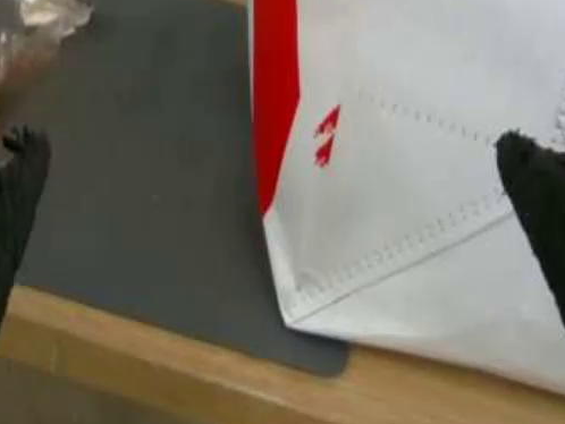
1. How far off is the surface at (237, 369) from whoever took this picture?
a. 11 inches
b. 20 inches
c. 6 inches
a
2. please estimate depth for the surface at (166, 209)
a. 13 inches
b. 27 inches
a
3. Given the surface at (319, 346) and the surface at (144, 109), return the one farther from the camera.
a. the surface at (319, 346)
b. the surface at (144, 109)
b
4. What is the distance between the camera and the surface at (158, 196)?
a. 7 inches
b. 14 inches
b
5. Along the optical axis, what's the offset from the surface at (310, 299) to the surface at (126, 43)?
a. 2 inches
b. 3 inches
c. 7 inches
c
